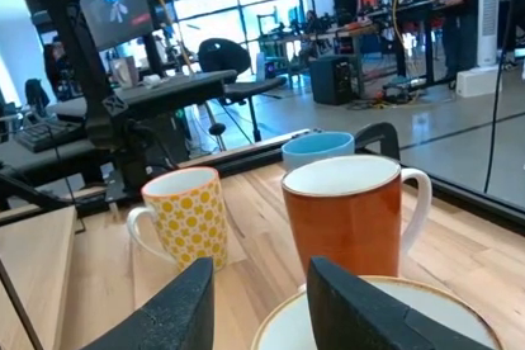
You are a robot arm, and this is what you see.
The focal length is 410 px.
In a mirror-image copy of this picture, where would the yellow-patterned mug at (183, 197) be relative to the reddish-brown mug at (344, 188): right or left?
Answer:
right
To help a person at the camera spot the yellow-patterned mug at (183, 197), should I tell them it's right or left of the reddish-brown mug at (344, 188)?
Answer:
left
